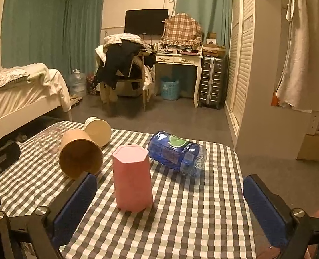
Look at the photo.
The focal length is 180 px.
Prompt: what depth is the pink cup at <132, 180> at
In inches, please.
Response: 9.3

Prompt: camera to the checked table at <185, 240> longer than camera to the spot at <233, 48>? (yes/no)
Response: no

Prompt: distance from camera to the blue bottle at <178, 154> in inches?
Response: 12.5

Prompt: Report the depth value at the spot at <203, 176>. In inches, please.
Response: 13.4

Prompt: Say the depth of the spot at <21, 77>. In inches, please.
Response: 39.4

